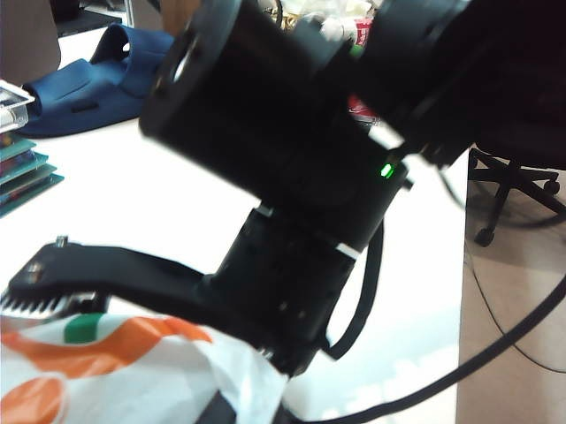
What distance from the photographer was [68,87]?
56.9 cm

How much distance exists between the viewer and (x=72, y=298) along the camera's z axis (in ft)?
0.51

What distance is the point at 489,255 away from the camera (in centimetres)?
161.9

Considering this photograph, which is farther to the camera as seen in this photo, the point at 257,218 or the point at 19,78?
the point at 19,78

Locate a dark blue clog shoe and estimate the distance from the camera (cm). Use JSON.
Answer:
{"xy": [89, 79], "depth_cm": 57.5}

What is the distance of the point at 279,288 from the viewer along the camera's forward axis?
0.17 meters

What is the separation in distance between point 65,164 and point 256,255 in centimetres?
44.4

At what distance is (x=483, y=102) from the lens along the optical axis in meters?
0.15

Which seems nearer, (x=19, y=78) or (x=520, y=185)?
(x=19, y=78)

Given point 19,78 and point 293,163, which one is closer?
point 293,163

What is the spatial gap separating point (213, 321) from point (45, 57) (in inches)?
27.49

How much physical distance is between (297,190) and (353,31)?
3.085 feet

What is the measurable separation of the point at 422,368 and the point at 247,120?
26.6cm

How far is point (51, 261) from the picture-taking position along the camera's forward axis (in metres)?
0.16

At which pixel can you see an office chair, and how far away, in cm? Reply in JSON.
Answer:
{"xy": [517, 177], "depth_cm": 176.4}

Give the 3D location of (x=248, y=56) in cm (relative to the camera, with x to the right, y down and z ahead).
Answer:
(-1.3, -5.0, 12.7)

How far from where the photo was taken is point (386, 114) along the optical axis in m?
0.15

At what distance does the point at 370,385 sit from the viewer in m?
0.30

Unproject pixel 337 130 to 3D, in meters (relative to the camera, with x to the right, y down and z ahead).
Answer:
(0.017, -0.030, 0.147)
